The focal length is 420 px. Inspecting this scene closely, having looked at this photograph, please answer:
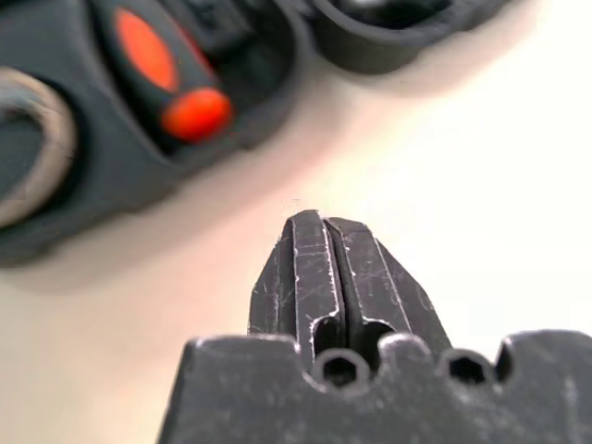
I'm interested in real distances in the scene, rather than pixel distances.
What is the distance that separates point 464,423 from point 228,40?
148 millimetres

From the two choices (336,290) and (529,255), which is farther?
(529,255)

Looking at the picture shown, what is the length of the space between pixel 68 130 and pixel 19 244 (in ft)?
0.122

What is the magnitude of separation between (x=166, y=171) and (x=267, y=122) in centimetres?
3.6

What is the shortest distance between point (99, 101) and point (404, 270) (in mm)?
111

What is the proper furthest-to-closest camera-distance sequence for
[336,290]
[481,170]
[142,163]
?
1. [481,170]
2. [142,163]
3. [336,290]

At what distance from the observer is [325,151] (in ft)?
0.513

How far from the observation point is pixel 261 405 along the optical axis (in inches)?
1.70

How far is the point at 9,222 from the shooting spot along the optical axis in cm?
12.2

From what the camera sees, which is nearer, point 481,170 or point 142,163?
point 142,163

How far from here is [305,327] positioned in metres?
0.062

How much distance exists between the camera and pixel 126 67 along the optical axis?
0.139 m

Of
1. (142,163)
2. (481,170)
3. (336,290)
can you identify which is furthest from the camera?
(481,170)

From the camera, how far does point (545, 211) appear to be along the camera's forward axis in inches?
5.97

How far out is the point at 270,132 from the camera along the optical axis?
0.159 meters

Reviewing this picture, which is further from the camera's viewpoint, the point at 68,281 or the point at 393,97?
the point at 393,97

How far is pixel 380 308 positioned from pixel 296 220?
0.092ft

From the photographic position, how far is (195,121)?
139 millimetres

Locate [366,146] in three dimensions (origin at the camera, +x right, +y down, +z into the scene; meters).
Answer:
(0.026, -0.028, 0.157)

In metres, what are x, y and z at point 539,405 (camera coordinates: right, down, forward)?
(0.025, 0.019, 0.044)

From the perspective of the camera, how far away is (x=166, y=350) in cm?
13.4

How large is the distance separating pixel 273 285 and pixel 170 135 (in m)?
0.087

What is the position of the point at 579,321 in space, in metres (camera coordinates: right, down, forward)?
(0.094, 0.033, 0.140)
